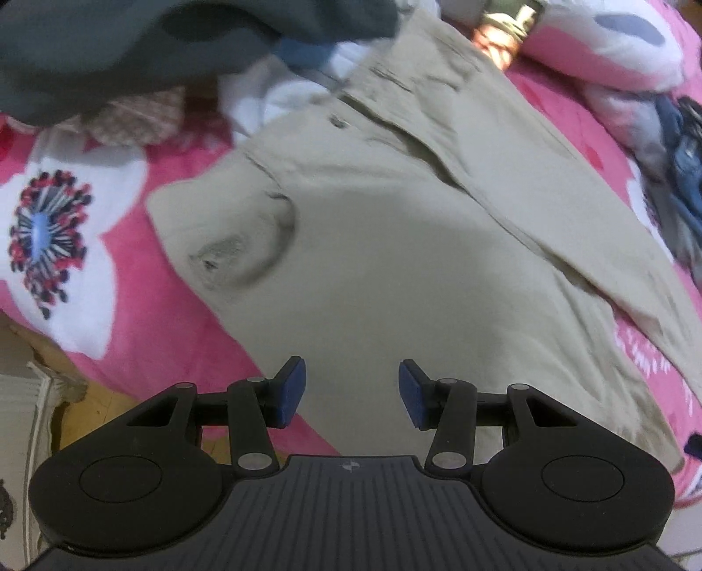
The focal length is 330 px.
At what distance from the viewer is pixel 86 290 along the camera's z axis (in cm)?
17.4

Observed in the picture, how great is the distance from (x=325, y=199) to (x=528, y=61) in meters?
0.506

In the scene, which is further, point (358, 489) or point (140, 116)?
point (140, 116)

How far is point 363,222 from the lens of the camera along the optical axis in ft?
0.733

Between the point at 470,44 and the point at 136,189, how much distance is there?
14.69 inches

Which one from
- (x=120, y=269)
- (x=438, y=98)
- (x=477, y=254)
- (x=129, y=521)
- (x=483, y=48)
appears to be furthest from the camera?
(x=483, y=48)

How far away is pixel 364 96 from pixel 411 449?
11.30 inches

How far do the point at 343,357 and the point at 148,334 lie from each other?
13.1 cm

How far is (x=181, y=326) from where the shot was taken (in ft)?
0.620

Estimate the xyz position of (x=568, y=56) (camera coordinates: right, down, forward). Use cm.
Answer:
(34.3, -37.1, 33.3)

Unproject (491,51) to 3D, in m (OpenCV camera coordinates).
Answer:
(0.191, -0.330, 0.335)

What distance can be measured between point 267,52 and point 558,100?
0.488 meters

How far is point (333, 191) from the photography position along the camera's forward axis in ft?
0.729

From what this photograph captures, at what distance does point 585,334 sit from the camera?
9.87 inches

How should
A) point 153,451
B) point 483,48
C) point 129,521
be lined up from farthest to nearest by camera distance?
point 483,48 → point 153,451 → point 129,521

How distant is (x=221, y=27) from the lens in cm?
14.0

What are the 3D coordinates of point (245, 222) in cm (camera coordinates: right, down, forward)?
(-7.3, -4.4, 20.7)

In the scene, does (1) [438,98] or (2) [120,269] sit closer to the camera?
(2) [120,269]

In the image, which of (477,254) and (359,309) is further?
(477,254)

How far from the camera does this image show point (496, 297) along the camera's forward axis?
0.239 m

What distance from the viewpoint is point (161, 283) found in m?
0.193

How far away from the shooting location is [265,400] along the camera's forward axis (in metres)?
0.095

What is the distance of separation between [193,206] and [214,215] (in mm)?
18
